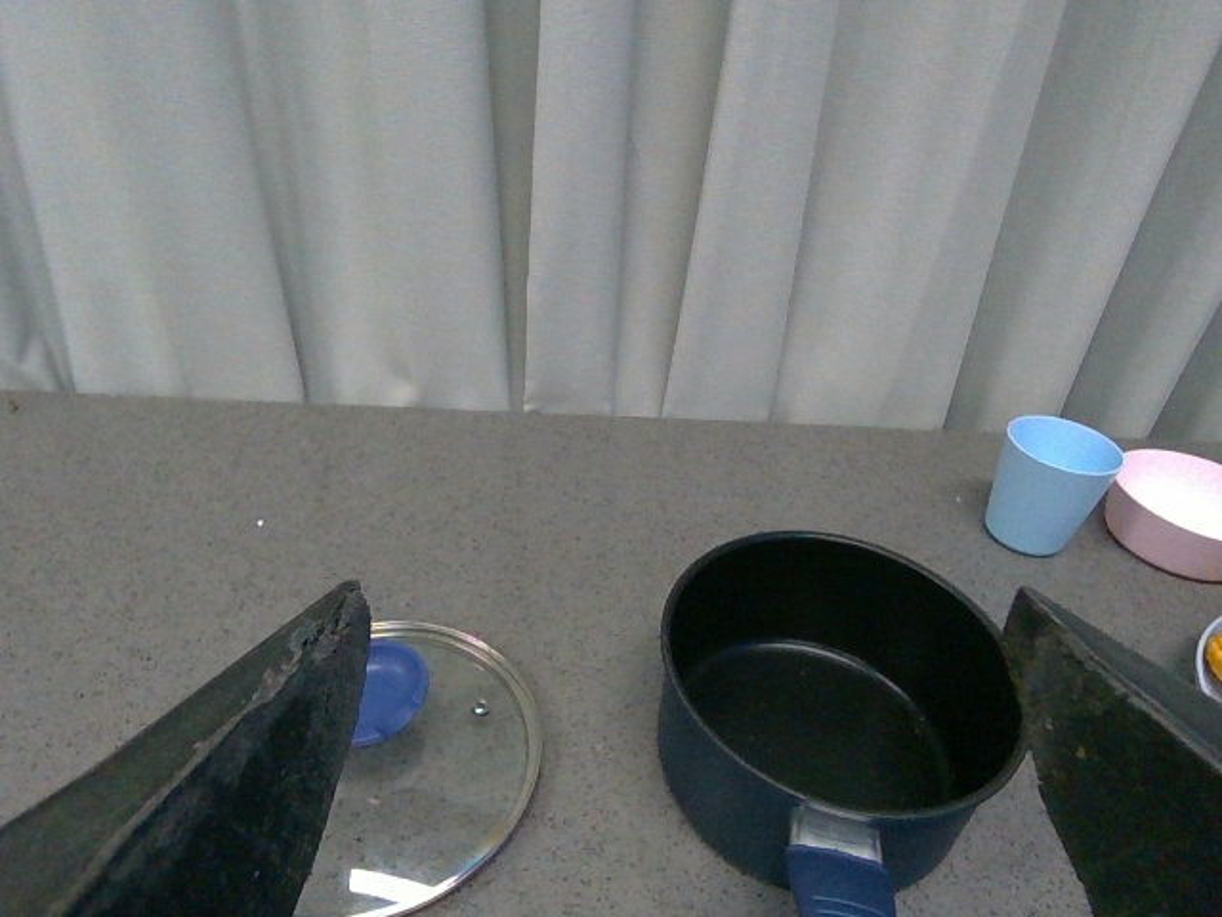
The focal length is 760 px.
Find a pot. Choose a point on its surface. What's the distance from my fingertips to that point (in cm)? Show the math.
Where the fingertips would meet: at (686, 609), depth ~ 10.2 cm
Pot: at (842, 717), depth ~ 42.3 cm
Forward = object depth - fingertip depth = 42.3 - 10.2 = 32.1 cm
Right of the fingertips ~ 12.0 cm
Down from the fingertips ~ 11.9 cm
Distance = sqrt(forward**2 + right**2 + down**2) = sqrt(32.1**2 + 12.0**2 + 11.9**2) = 36.3 cm
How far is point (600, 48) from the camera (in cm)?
51.7
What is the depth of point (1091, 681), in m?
0.082
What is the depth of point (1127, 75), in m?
0.559
